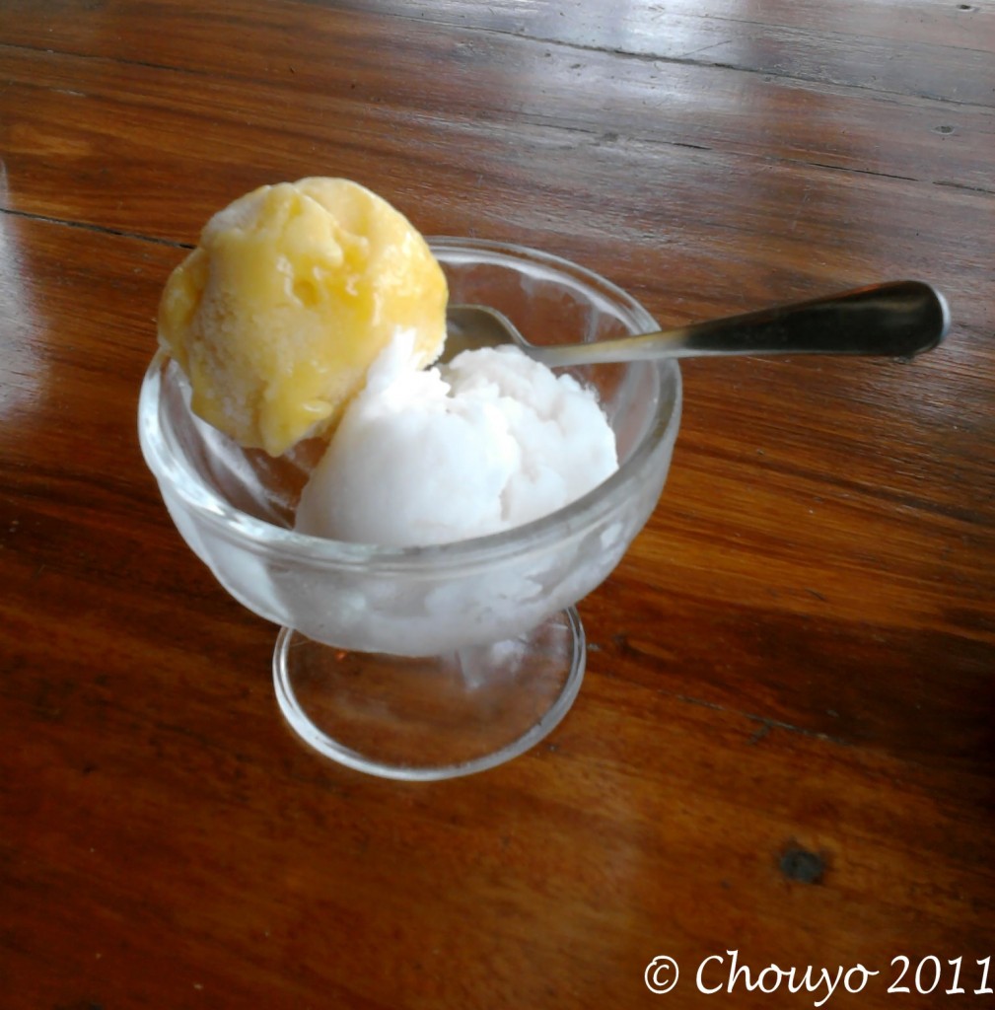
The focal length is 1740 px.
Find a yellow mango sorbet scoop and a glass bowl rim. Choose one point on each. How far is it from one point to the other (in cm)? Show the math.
Yellow mango sorbet scoop: pixel (298, 308), depth ≈ 31.7 cm
Glass bowl rim: pixel (421, 554), depth ≈ 30.0 cm
Difference in the image plane ≈ 5.0 cm
Depth difference = 31.7 - 30.0 = 1.7 cm
Straight-line distance = √(difference in the image plane² + depth difference²) = √(5.0² + 1.7²) = 5.3 cm
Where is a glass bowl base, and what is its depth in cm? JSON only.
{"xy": [430, 701], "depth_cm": 35.5}
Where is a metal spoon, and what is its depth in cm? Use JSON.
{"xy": [747, 333], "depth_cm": 32.9}
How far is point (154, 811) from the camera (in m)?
0.33
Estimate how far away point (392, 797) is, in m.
0.33
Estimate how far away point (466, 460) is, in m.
0.32
